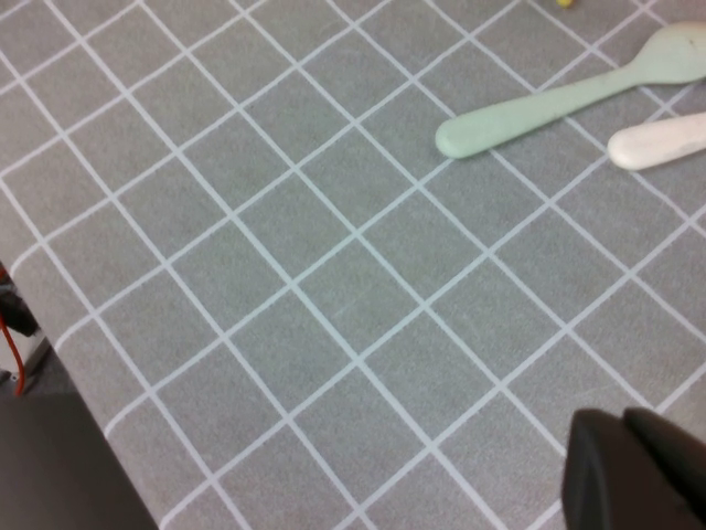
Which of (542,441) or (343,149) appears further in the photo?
(343,149)

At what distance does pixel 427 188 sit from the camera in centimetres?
32.5

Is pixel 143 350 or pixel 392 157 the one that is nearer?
pixel 143 350

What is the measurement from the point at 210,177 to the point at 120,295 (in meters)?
0.073

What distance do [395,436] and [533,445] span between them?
0.057 m

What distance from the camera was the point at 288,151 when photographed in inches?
13.36

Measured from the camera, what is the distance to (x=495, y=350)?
0.294 metres

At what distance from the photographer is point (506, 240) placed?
0.312 m

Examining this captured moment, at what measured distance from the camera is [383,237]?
0.318 m

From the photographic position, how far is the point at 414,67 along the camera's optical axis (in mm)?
352

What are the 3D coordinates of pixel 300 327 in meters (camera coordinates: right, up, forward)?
(-0.023, -0.021, 0.305)

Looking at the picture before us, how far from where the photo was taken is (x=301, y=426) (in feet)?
0.946

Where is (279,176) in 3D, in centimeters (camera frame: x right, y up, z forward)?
(-3.6, 5.2, 33.5)

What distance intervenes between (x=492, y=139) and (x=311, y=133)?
9.1 centimetres

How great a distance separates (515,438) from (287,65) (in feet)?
0.730

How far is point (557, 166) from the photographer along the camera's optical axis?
0.324 m

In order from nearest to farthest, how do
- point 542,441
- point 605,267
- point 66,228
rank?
point 542,441
point 605,267
point 66,228

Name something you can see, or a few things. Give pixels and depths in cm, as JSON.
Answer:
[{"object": "spoon", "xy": [552, 105], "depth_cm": 33.1}]
